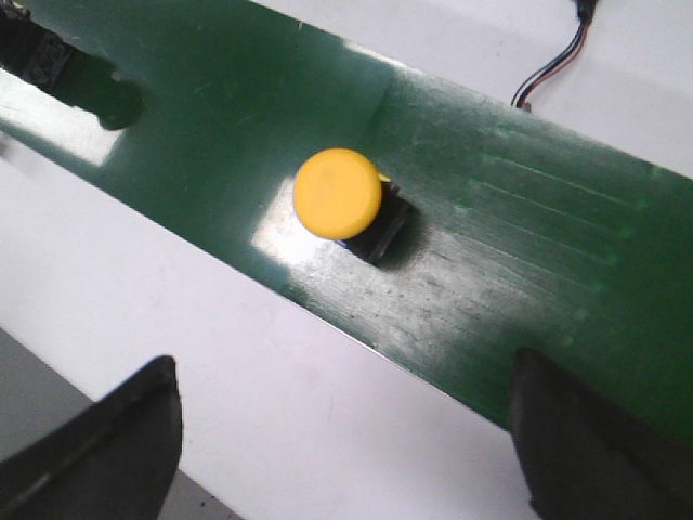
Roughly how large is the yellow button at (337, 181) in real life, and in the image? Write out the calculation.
True size ≈ 3.6 cm
Edge pixels: (337, 148), (337, 238)
Size in pixels = 238 − 148 = 90 px
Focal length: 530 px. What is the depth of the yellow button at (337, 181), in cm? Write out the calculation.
Distance from the camera = focal length × true size / size in pixels = 530 × 3.6 / 90 = 21.2 cm
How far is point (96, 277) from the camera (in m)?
0.413
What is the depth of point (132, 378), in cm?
9.9
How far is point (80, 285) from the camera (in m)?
0.416
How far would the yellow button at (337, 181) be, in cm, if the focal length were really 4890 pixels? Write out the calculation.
Distance from the camera = focal length × true size / size in pixels = 4890 × 3.6 / 90 = 195.6 cm
